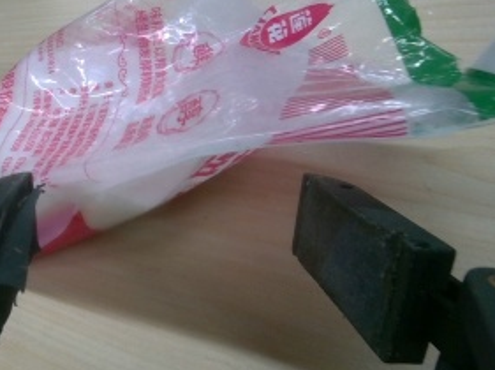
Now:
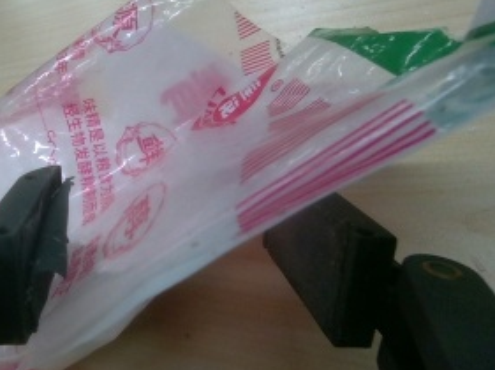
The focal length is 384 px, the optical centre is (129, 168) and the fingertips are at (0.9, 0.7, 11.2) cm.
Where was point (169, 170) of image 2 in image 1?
[212, 77]
